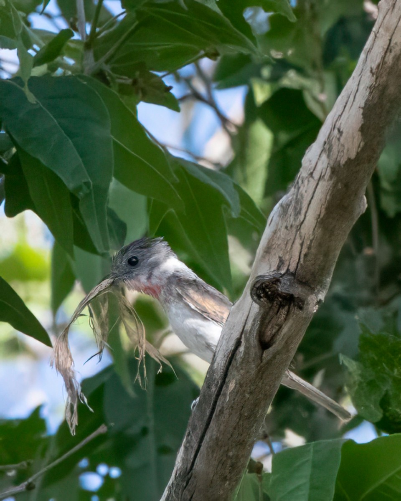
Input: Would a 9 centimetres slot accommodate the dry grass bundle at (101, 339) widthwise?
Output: yes
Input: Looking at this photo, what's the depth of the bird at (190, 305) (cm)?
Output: 66.9
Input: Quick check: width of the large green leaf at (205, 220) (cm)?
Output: 5.6
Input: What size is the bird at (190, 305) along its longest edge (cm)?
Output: 19.5
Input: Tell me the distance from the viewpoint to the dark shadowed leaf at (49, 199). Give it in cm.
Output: 57.7
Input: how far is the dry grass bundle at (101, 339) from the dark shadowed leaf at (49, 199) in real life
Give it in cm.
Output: 9.5
